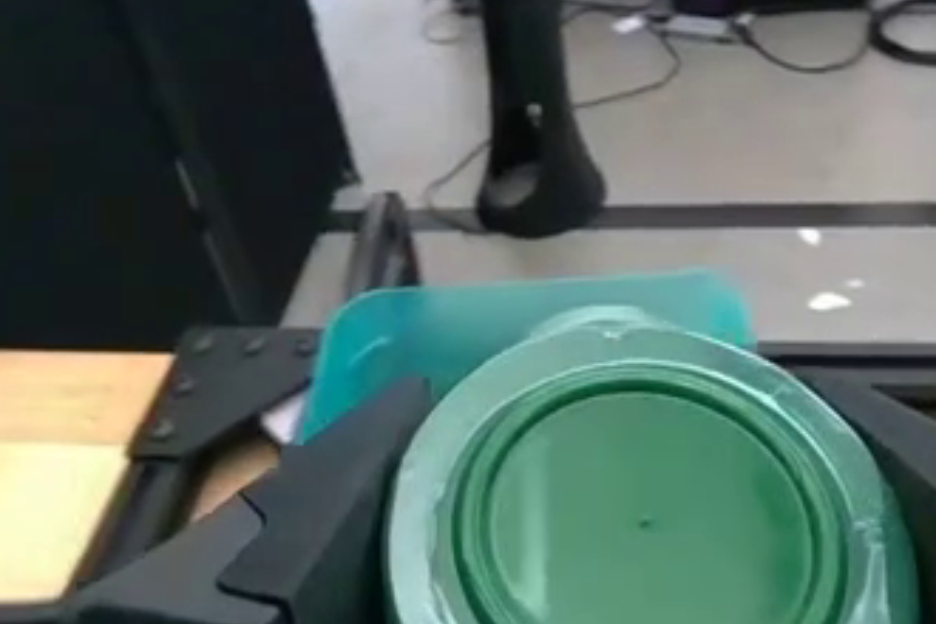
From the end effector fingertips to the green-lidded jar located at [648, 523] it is 3.2 centimetres.
